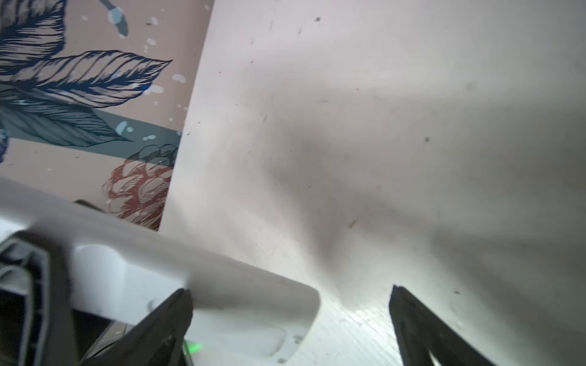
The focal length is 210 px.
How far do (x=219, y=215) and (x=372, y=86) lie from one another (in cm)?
24.6

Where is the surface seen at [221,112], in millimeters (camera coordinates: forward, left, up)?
(334, 115, 103)

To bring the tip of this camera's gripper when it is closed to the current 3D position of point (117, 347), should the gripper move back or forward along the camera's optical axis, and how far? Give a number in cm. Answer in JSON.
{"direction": "back", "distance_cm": 3.3}

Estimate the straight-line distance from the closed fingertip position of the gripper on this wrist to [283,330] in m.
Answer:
0.019

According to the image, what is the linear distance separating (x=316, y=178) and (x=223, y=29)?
13.45 inches

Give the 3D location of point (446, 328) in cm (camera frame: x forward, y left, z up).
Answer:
(6.9, -5.2, -4.6)

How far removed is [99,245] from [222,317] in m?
0.059

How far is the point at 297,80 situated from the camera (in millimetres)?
218

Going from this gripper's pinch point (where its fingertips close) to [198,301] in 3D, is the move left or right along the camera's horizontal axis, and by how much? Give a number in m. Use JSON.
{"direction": "left", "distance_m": 0.041}

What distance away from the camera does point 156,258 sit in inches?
3.50

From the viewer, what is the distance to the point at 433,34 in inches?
5.29

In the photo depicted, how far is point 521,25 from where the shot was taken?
0.107 meters

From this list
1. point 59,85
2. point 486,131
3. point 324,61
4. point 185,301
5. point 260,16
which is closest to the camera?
point 185,301

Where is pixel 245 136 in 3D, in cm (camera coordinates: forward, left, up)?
(27.5, 6.2, 5.4)

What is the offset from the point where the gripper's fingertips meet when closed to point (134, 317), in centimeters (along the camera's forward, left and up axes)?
(0.4, 7.5, -1.2)

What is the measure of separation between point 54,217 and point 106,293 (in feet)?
0.123

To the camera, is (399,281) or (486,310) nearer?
(486,310)

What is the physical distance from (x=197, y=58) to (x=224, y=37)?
0.172 m

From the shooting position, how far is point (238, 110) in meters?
0.295

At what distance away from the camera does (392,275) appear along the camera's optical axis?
5.27 inches

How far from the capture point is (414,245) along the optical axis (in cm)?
12.7

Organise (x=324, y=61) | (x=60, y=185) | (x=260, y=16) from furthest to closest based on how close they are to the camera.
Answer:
(x=60, y=185) → (x=260, y=16) → (x=324, y=61)

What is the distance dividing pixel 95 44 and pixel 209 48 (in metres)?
0.203

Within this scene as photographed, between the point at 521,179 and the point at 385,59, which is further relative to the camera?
the point at 385,59

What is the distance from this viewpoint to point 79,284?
0.091m

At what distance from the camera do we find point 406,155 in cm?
13.7

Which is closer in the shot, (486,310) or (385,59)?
(486,310)
